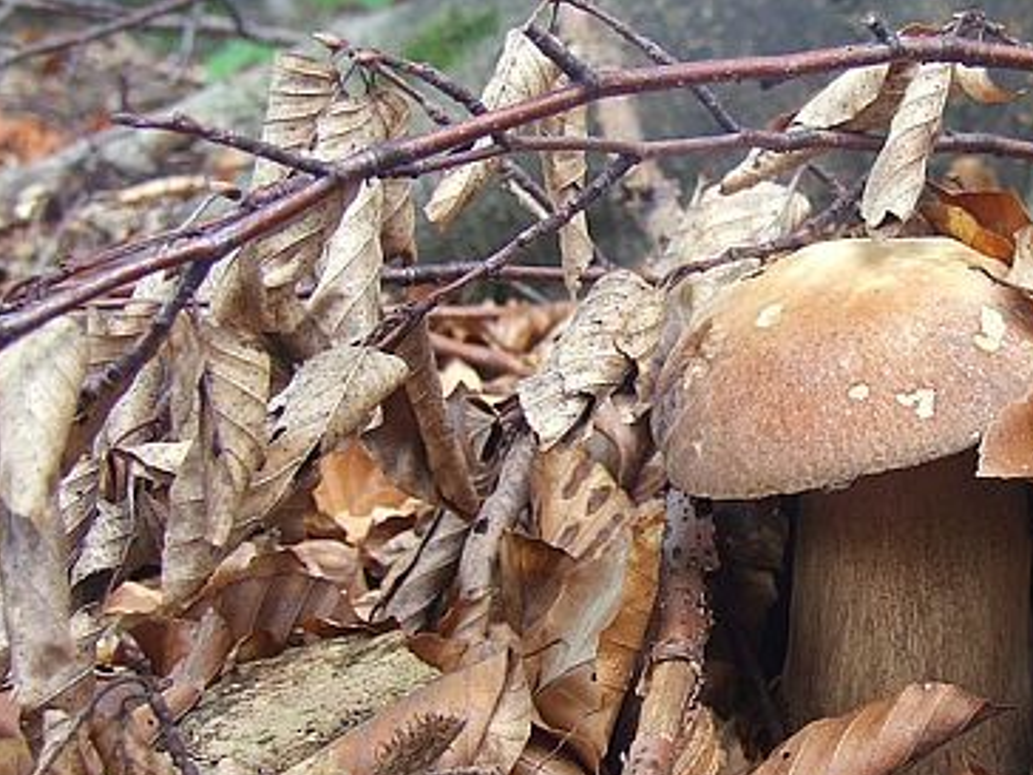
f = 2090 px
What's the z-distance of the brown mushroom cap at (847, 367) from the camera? approximately 43.2 cm
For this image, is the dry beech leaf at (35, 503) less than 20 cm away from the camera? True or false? false
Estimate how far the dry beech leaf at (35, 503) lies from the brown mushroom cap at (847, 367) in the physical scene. approximately 16.3 cm
